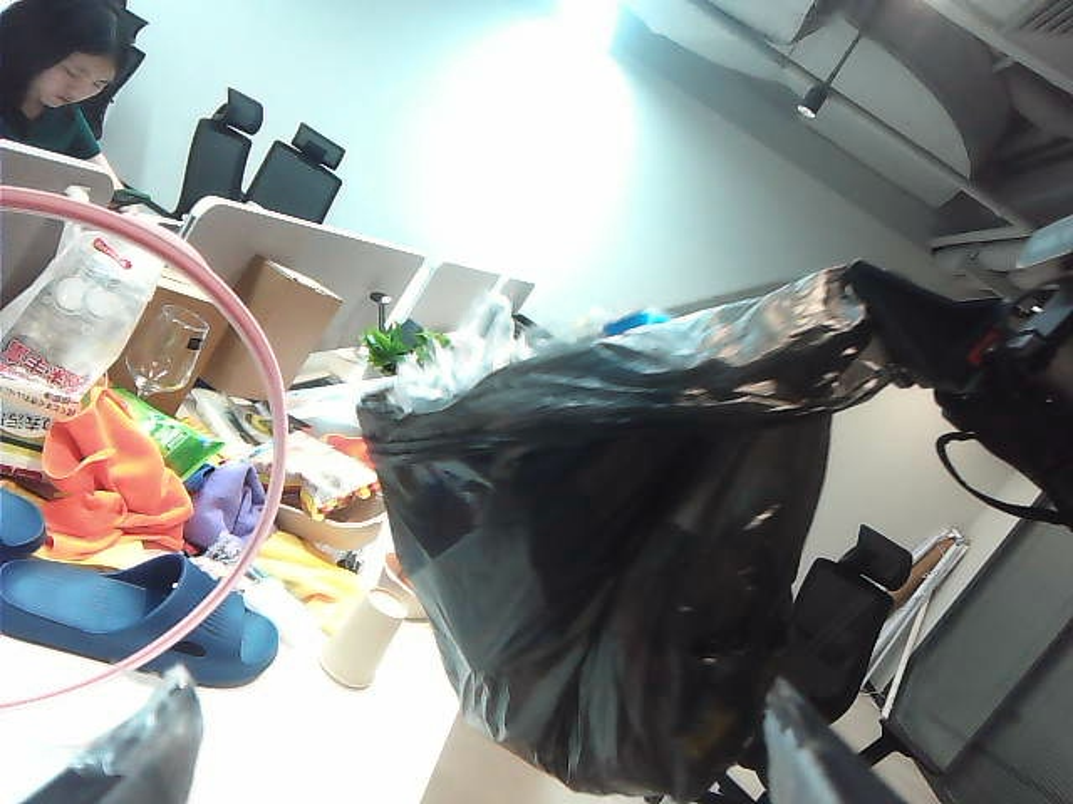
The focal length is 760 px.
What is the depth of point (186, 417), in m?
1.175
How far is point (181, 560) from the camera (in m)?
0.780
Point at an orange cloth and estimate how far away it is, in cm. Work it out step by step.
Pixel: (121, 494)
Edge pixels: (113, 393), (119, 541)
Size in pixels = √((119 − 113)² + (541 − 393)²) = 148 px
Physical size ≈ 16.7 cm
Distance from the camera = focal length × physical size ÷ size in pixels = 760 × 16.7 ÷ 148 = 85.8 cm
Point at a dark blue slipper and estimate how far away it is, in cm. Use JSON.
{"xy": [20, 518], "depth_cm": 74.6}
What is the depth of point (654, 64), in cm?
481.0
